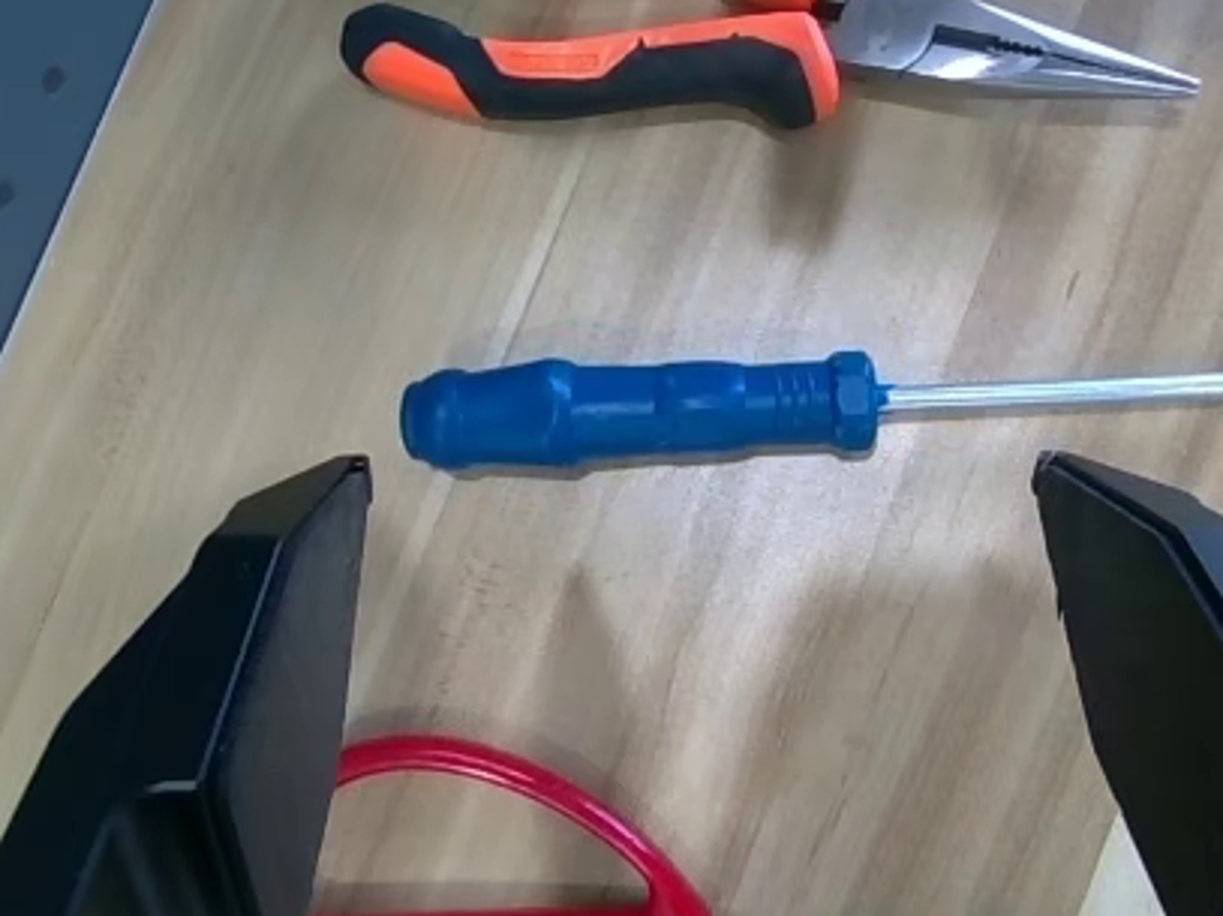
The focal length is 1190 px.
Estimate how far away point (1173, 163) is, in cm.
21.3
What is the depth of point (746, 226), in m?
0.229
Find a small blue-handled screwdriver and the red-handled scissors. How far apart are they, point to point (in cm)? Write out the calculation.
Small blue-handled screwdriver: pixel (641, 406), depth ≈ 21.9 cm
Red-handled scissors: pixel (464, 899), depth ≈ 22.9 cm
Difference across the image ≈ 10.1 cm
Depth difference = 22.9 − 21.9 = 1.0 cm
Total distance = √(difference across the image² + depth difference²) = √(10.1² + 1.0²) = 10.1 cm
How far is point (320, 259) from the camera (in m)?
0.247
